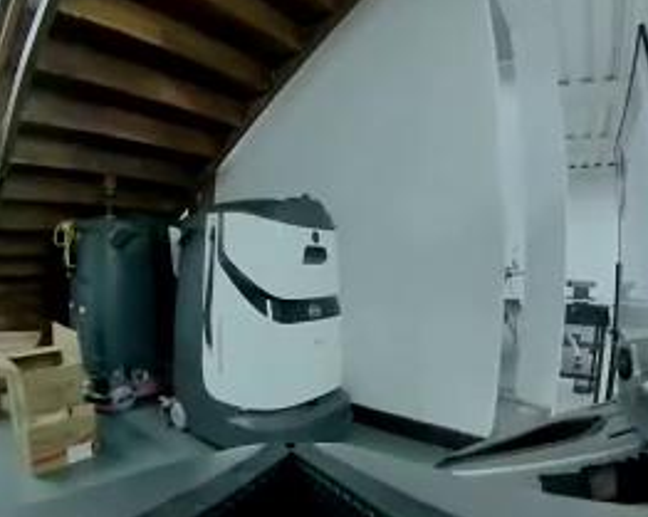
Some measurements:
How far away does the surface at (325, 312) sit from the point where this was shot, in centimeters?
Estimated at 159.1 centimeters.
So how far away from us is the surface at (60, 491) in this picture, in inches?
Looks like 39.2 inches.
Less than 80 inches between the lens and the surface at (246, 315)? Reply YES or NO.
YES.
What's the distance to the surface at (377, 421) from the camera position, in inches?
69.1 inches.
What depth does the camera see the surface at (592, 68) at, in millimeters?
The surface at (592, 68) sits about 2914 millimeters away.
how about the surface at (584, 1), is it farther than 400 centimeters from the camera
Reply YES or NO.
NO.
